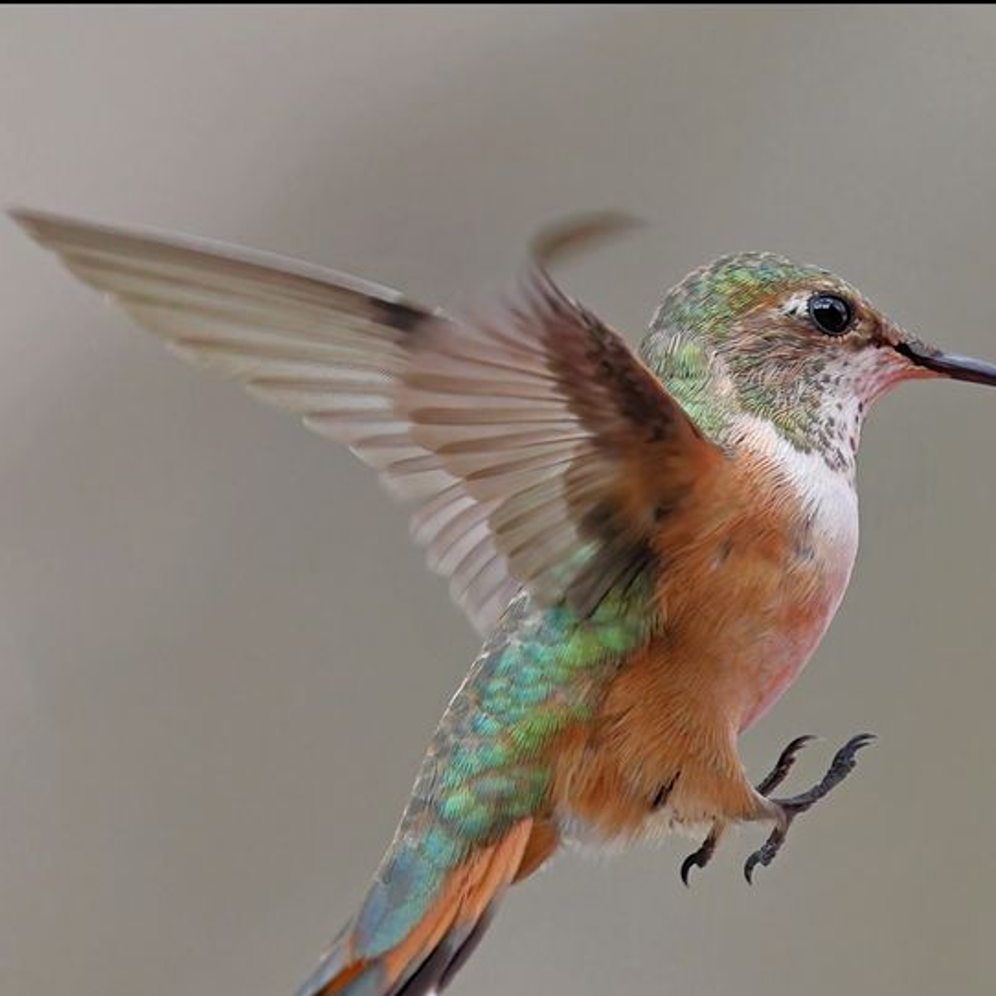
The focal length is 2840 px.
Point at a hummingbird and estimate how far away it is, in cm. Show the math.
Location: (563, 550)
Opposite edges: (544, 237), (590, 844)
Span in the image = √((590 − 544)² + (844 − 237)²) = 609 px
Real span ≈ 3.5 cm
Distance from the camera = focal length × real span ÷ span in the image = 2840 × 3.5 ÷ 609 = 16.3 cm
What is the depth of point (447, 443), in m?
0.15
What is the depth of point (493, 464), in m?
0.15
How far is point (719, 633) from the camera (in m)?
0.16
